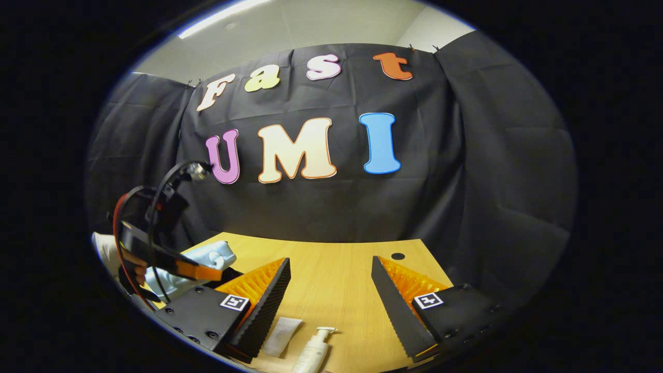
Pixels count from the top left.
Camera distance of the point at (446, 259) in cm? -> 68.0 centimetres.
I'd like to know which is nearer the camera: the point at (231, 230) or the point at (402, 149). -> The point at (402, 149) is closer.
When you look at this photo, can you tell me which of the two, the point at (342, 114) or the point at (215, 223), is positioned farther away from the camera that took it? -> It would be the point at (215, 223).
the depth at the point at (370, 169) in cm? -> It's about 67.0 centimetres away.
does the point at (380, 79) exceed 110 centimetres in distance from the camera
(yes/no) -> No
distance from the point at (380, 79) to the point at (342, 114) in cm? -> Just about 31.7 centimetres.
